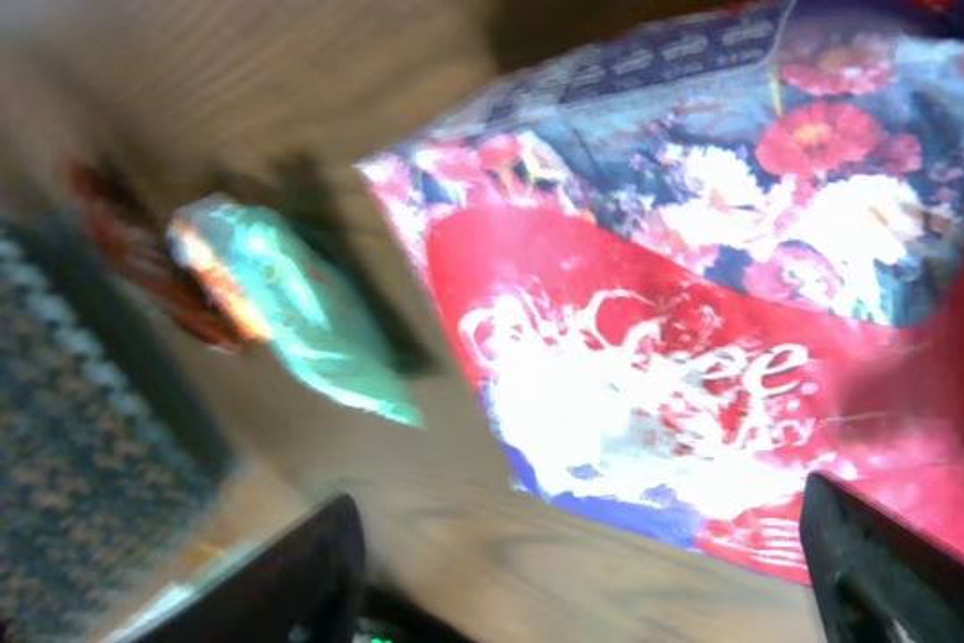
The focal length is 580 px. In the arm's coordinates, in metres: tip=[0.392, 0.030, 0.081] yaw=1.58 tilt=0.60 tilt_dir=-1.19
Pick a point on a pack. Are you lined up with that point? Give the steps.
Pack: at (750, 340)
Where the gripper would land if lowered straight down: (654, 410)
Offset right in the image ≈ 0.015 m
Offset up in the image ≈ 0.024 m
Image right, in the arm's axes = (cos(yaw), sin(yaw)) = (cos(1.58), sin(1.58)) = (-0.009, 1.000)
Image up, in the arm's axes = (-sin(yaw), cos(yaw)) = (-1.000, -0.009)
Move = offset right × image right + offset up × image up = 0.015 × (-0.009, 1.000) + 0.024 × (-1.000, -0.009) = (-0.024, 0.015) m
Target = tip + move = (0.392, 0.030) + (-0.024, 0.015) = (0.368, 0.045) m
Length of the move = √((-0.024)² + 0.015²) = 0.028 m
Lined up (within 0.02 m)? 0.028 ≥ 0.02, so no
